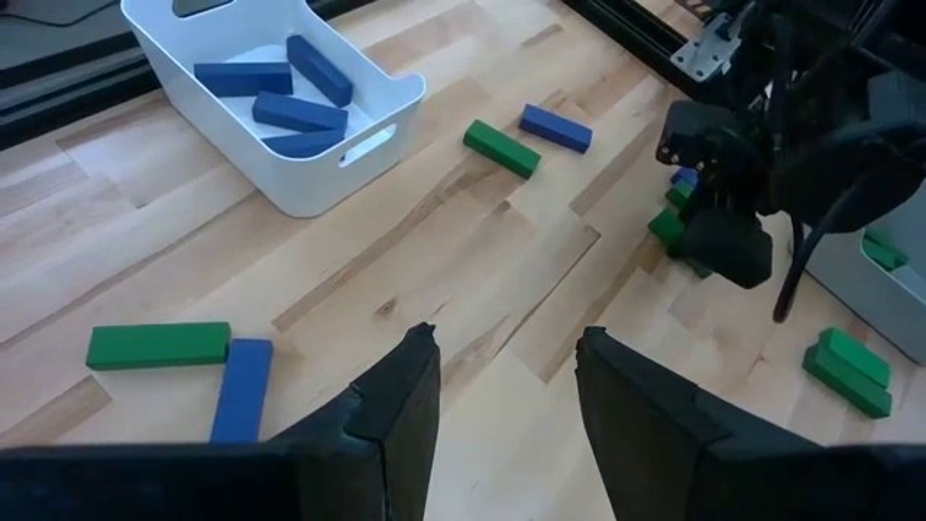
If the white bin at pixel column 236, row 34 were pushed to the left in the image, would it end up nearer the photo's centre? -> no
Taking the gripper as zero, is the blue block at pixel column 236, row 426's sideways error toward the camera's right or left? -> left
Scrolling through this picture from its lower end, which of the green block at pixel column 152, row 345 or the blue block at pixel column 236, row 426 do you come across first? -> the blue block
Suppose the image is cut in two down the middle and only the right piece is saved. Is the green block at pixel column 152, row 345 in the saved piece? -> no
